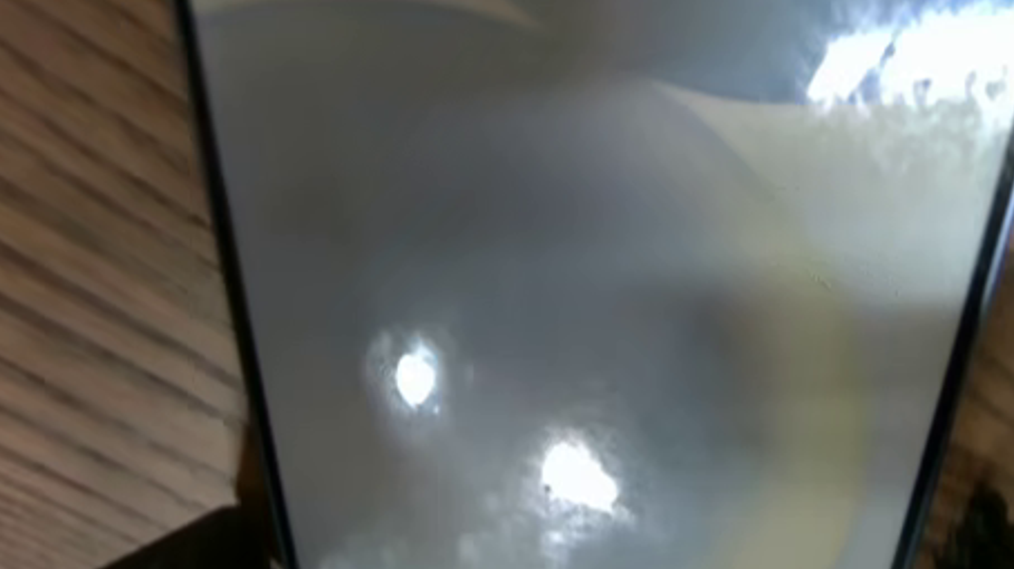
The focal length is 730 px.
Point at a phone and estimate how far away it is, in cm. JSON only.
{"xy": [619, 126], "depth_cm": 7.2}
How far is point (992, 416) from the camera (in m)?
0.086
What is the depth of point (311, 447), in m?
0.088
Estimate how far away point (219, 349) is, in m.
0.085
